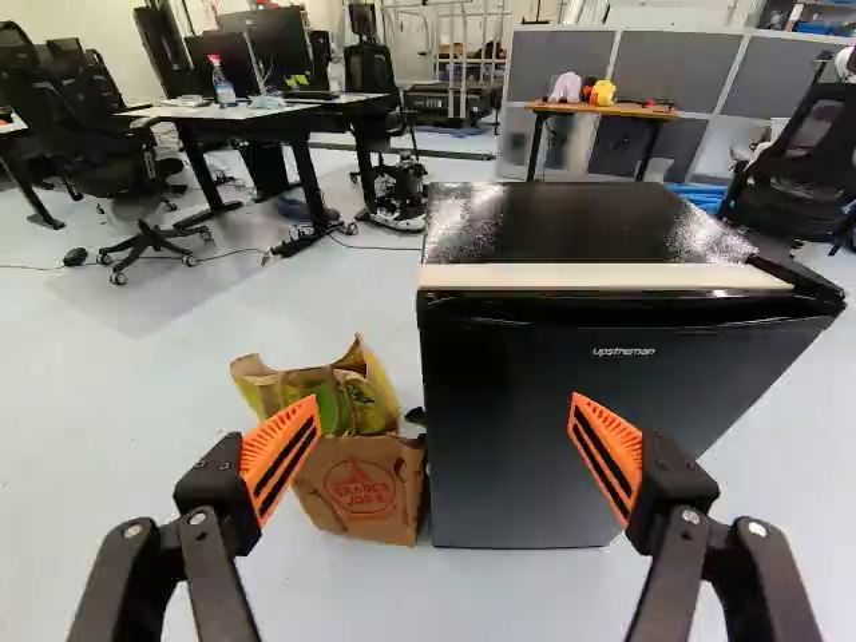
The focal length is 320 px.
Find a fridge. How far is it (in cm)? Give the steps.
Location: (555, 355)
Edge pixels: (421, 365), (789, 365)
Apparent size = 789 - 421 = 368 px
Physical size ~ 44.0 cm
Distance = focal length * physical size / apparent size = 320 * 44.0 / 368 = 38.3 cm
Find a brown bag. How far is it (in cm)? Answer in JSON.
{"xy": [359, 494], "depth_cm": 76.7}
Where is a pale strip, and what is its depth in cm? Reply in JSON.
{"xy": [602, 277], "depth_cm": 34.9}
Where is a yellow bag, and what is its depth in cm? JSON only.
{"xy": [261, 383], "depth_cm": 92.1}
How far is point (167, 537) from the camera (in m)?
0.103
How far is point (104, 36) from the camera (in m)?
3.557
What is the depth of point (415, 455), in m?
0.709
